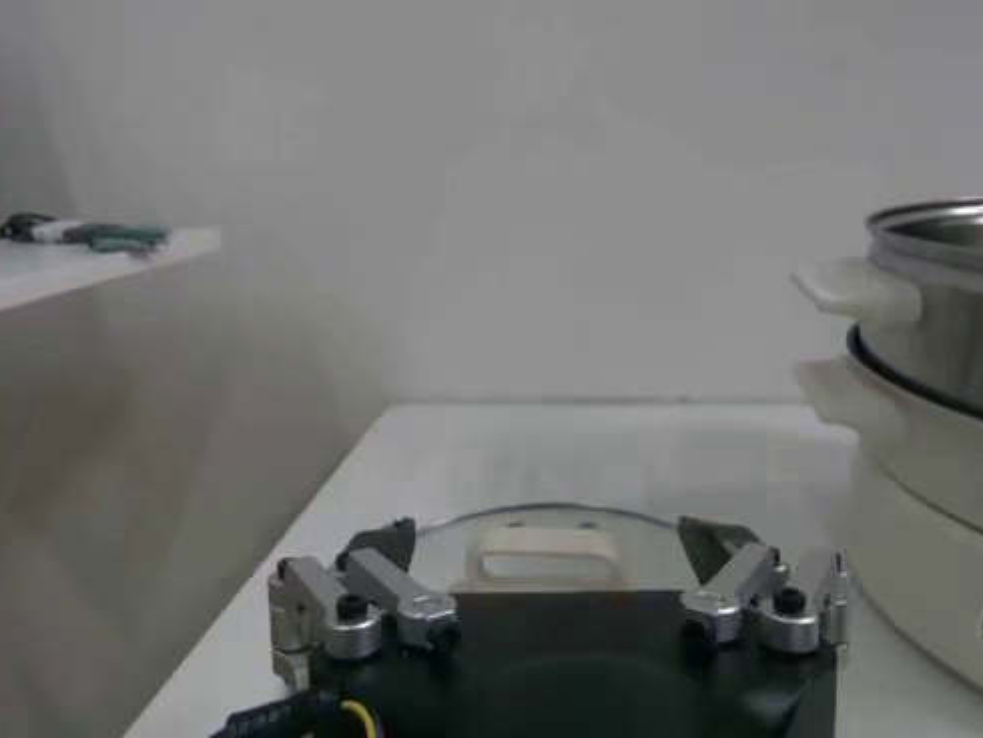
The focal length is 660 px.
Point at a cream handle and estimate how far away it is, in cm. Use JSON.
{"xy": [851, 287], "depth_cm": 33.5}
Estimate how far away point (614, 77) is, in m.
0.602
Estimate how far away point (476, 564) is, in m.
0.362
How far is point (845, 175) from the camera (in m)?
0.604
